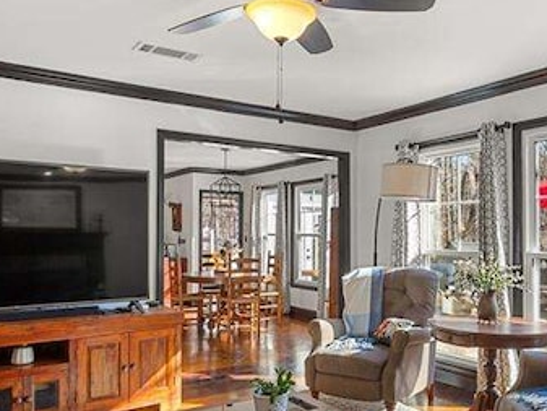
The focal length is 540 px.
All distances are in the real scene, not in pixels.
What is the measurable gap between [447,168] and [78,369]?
3.43 metres

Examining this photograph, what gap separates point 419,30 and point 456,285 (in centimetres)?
202

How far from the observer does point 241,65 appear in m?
4.05

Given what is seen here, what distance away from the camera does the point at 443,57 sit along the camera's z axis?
12.1 ft

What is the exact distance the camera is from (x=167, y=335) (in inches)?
163

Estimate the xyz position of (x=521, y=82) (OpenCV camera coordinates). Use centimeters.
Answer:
(191, -95, 401)

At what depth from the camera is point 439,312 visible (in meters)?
4.22

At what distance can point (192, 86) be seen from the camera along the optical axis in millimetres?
4631

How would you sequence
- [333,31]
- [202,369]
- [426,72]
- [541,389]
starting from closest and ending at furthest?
1. [541,389]
2. [333,31]
3. [426,72]
4. [202,369]

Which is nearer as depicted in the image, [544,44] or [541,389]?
[541,389]

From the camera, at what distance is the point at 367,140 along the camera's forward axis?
5715 mm

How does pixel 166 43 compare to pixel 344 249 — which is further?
pixel 344 249

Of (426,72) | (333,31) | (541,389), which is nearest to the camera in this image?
(541,389)

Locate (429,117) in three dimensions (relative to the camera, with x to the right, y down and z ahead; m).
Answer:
(1.46, -0.82, 4.94)

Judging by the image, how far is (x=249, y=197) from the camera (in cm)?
966

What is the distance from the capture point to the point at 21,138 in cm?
424

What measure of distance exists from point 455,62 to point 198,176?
6556 mm

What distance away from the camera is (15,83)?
13.8 feet

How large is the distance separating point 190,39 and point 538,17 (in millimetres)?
2097

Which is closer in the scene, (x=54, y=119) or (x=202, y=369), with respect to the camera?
(x=54, y=119)

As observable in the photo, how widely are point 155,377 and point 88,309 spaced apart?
70 centimetres

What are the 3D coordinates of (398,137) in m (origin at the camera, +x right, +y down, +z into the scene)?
(1.25, -0.67, 5.29)

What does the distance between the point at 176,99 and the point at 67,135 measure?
3.02ft
